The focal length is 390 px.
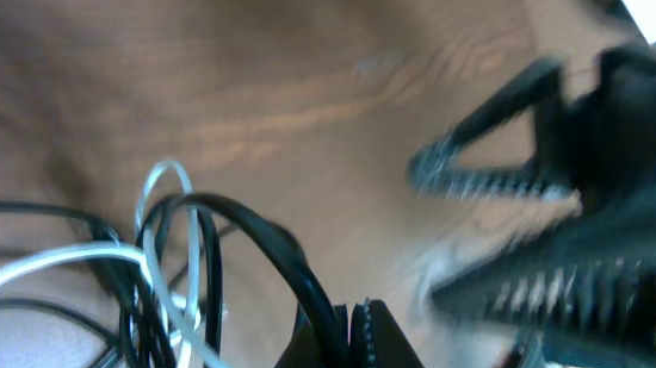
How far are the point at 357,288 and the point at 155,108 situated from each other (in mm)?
217

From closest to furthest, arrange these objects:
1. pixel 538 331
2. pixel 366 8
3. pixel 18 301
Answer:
1. pixel 538 331
2. pixel 18 301
3. pixel 366 8

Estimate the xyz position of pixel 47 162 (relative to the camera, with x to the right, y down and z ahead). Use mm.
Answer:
(-144, -11, 207)

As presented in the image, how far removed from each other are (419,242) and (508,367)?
26.7 centimetres

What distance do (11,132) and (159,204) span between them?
0.253 feet

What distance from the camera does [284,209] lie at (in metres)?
0.302

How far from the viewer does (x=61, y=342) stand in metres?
0.203

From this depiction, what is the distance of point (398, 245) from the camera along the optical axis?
1.279ft

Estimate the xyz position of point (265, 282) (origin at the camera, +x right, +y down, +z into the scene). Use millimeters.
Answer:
(-45, 72, 284)

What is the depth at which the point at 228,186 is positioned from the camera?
0.273m

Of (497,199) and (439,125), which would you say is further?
(497,199)

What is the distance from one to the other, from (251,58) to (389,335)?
0.264 meters

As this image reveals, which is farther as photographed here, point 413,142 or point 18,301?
point 413,142

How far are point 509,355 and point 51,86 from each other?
0.591 meters

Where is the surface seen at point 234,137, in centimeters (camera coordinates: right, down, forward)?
(-6.6, -3.3, 28.0)

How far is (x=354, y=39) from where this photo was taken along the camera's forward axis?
0.376 meters

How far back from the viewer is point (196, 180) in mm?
258

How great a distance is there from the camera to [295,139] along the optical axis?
1.035 ft

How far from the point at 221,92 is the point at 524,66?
60.4 cm

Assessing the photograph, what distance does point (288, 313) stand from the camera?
29.5 centimetres

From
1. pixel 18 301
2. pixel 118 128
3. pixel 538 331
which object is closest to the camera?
pixel 538 331

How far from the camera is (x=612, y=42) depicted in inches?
25.51

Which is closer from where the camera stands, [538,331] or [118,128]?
[538,331]
